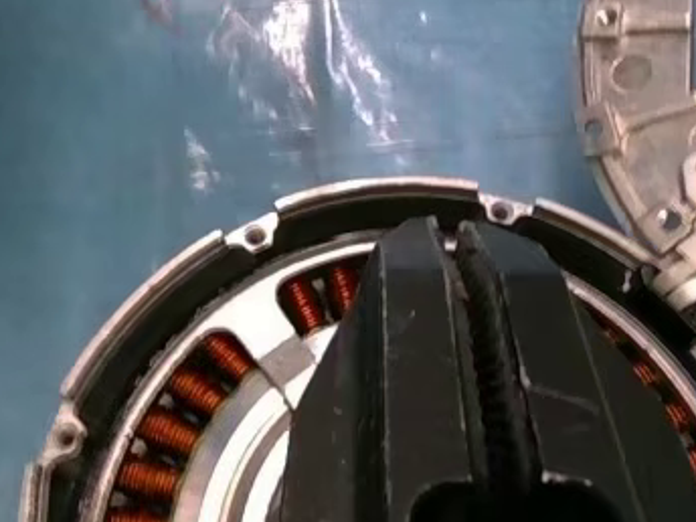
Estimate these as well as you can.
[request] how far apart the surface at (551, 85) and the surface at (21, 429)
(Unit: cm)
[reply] 12.1 cm
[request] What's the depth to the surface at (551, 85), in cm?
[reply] 16.7 cm
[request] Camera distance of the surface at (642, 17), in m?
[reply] 0.115 m
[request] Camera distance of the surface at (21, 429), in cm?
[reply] 13.9 cm
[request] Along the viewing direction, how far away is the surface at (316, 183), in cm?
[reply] 15.8 cm
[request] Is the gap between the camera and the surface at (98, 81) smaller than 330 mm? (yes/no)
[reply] Yes
